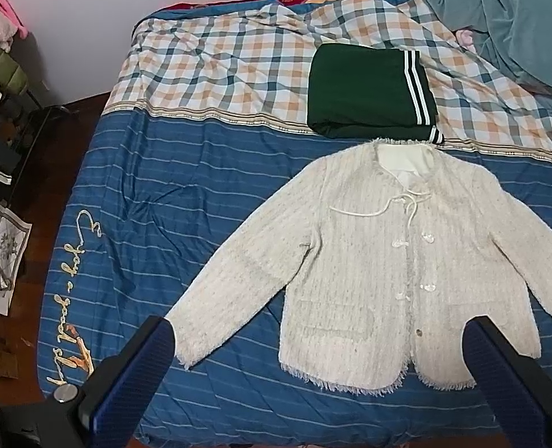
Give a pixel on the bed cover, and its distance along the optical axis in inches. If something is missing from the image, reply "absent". <177, 193>, 31.0 inches
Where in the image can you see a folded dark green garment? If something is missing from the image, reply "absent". <371, 93>
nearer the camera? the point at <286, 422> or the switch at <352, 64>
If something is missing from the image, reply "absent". absent
